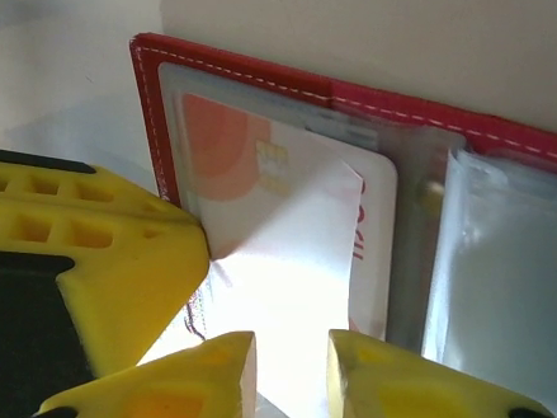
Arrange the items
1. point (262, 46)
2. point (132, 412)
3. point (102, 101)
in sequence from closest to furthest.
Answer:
point (132, 412)
point (262, 46)
point (102, 101)

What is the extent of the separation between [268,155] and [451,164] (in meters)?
0.038

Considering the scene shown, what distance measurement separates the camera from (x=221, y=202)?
118 millimetres

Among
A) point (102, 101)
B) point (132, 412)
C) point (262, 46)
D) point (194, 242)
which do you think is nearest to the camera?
point (132, 412)

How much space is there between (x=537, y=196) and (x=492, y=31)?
0.077 feet

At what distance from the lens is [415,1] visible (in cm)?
7.2

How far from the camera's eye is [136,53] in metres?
0.119

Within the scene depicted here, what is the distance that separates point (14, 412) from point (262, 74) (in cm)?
9.0

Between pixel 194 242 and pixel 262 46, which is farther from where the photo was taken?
pixel 194 242

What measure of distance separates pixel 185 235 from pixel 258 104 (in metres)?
0.043

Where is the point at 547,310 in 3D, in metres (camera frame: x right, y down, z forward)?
(0.039, 0.015, 0.073)

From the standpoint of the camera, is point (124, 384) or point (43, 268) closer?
point (124, 384)

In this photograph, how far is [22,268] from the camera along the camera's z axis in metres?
0.096

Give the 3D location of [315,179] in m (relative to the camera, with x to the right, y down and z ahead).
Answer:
(0.007, -0.006, 0.093)

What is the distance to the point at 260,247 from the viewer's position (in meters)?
0.115

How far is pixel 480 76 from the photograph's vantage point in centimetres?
7.1

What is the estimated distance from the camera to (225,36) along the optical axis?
0.338ft

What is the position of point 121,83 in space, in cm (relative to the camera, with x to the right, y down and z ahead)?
(-4.5, -3.6, 14.0)

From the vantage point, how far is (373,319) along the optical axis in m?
0.100

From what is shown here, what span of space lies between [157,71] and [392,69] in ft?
0.194

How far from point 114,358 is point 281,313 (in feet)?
0.128

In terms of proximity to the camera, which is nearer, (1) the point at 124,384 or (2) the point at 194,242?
(1) the point at 124,384

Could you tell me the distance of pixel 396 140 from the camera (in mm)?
80
